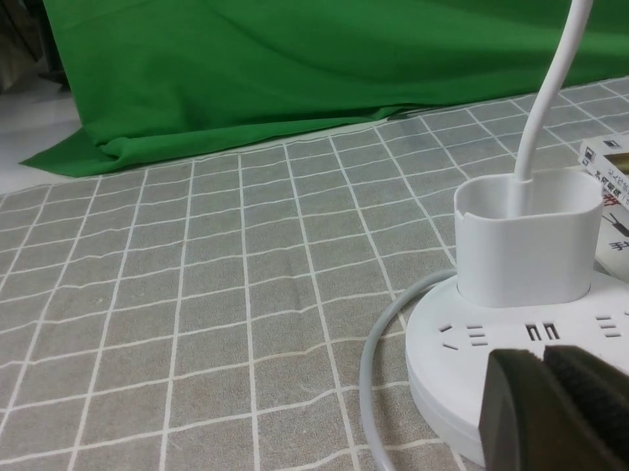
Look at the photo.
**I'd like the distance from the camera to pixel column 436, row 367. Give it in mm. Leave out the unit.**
286

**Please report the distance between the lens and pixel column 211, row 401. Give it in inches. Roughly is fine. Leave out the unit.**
13

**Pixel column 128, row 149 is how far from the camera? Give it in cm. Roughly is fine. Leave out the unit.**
62

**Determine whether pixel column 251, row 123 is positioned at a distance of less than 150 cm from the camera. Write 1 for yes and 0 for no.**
1

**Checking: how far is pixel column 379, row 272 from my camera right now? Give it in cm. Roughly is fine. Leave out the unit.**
41

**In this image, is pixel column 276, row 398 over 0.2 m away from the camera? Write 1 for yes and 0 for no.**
1

